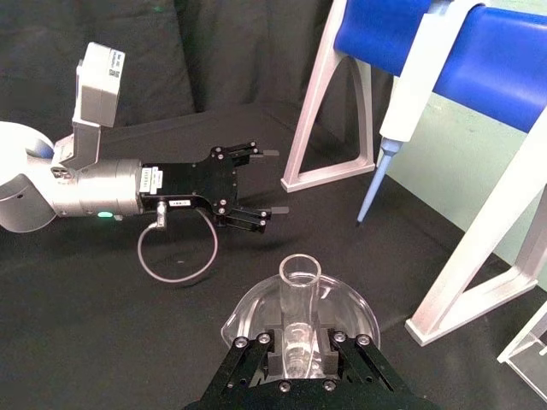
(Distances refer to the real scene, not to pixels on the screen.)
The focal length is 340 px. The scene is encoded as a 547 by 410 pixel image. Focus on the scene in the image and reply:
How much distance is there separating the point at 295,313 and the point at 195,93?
67.8 centimetres

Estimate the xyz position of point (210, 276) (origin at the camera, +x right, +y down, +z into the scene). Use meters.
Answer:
(-0.073, 0.083, 0.394)

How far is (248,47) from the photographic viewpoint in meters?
0.719

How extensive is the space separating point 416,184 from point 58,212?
2.729 ft

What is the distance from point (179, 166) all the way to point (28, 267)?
9.21 inches

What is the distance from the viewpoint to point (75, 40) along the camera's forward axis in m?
0.583

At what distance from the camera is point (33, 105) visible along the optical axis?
619 mm

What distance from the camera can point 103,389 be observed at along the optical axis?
296mm

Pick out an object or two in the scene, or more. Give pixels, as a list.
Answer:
- test tube [299,286]

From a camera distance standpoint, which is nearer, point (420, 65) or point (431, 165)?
point (420, 65)

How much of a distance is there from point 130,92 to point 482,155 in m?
0.737

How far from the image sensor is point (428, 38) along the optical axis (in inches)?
10.36

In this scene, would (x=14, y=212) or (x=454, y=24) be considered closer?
(x=454, y=24)

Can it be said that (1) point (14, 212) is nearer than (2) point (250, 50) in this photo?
Yes

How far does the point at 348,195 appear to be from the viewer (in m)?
0.518

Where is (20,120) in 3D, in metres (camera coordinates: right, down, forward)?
(-0.473, -0.160, 0.626)

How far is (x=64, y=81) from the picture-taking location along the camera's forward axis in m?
0.614

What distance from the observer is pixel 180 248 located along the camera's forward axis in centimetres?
42.6
